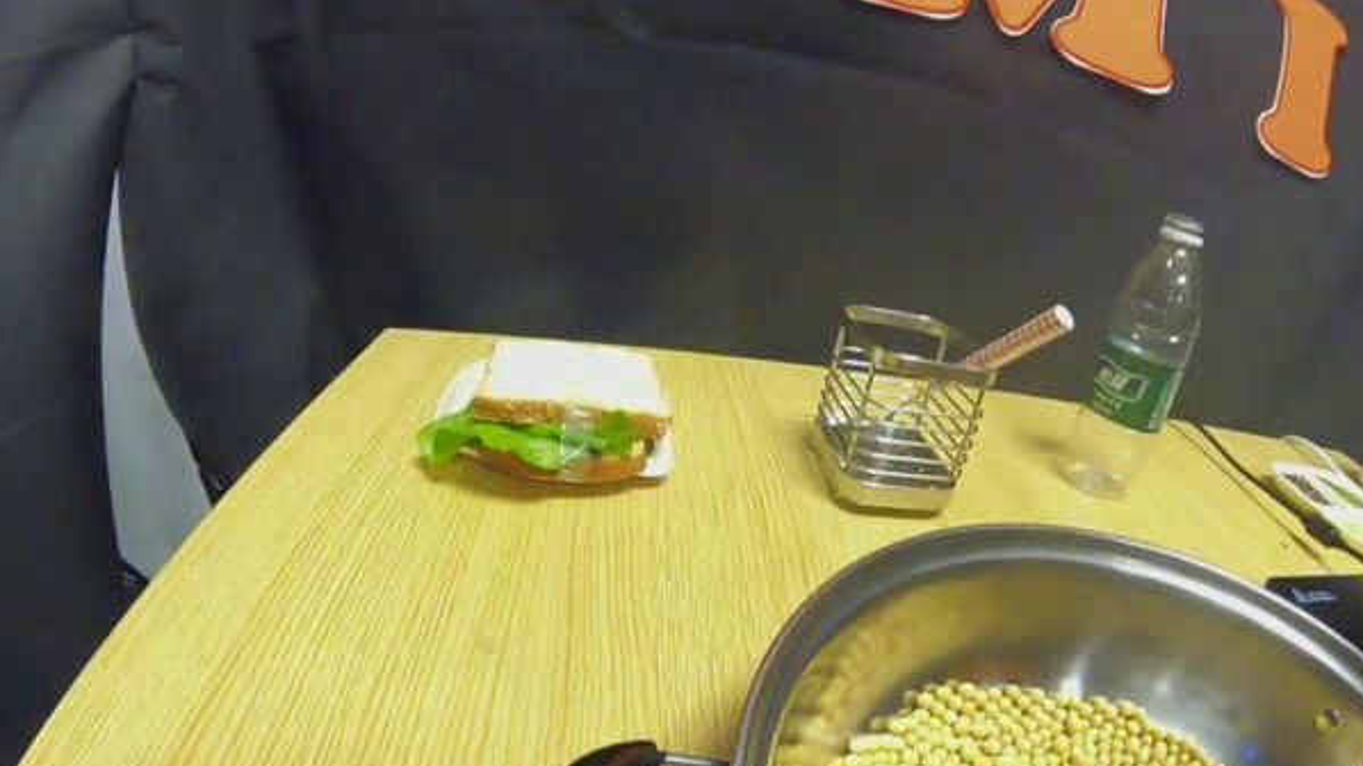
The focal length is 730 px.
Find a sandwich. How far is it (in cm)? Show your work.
Position in the image: (559, 422)
Opposite edges: (471, 403), (671, 423)
Size in the image = √((671 - 471)² + (423 - 403)²) = 201 px
Physical size ≈ 10.4 cm
Depth = focal length × physical size / size in the image = 730 × 10.4 / 201 = 37.8 cm
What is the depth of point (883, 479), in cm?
39.9
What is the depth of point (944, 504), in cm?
40.2
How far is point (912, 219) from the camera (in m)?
0.611
